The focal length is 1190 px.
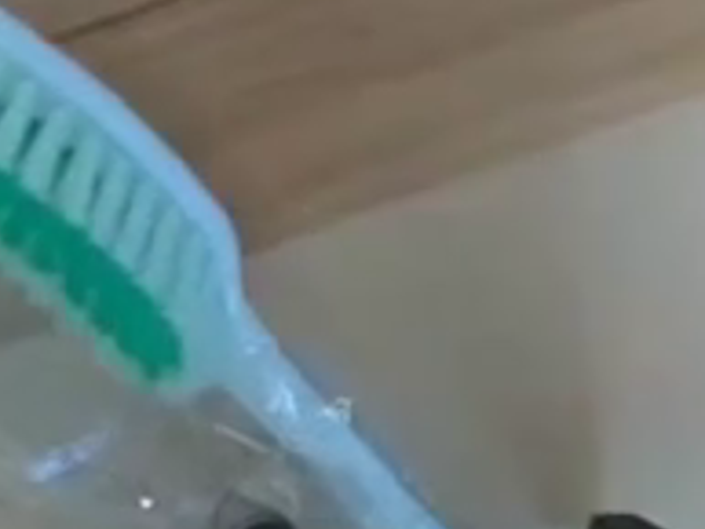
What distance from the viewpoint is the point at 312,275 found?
10.0 centimetres

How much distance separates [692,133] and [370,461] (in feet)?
0.132

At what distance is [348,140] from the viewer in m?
0.095

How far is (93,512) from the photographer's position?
0.107 meters

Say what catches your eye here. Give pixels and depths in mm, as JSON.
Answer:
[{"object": "wrapped green toothbrush", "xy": [228, 399], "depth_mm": 103}]

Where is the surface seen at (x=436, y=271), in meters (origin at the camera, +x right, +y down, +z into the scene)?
(0.007, 0.001, 0.101)

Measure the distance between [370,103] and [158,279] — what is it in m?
0.022

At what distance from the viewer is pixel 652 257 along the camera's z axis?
0.335ft

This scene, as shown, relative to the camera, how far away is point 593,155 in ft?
0.321

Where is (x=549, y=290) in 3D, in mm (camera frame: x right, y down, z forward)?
(17, 2, 102)

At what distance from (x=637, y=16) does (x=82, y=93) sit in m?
0.044

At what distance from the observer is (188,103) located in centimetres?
9.3

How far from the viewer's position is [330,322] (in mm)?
102

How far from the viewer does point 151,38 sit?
91 millimetres
